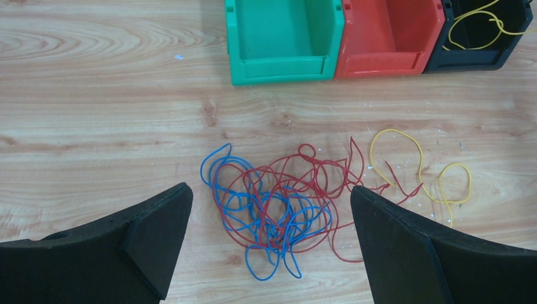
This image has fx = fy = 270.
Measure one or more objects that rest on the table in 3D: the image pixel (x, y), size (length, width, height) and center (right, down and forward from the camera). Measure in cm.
- blue string: [301, 220], [16.2, 10.6, 2.7], [-1.6, 7.2, 29.9] cm

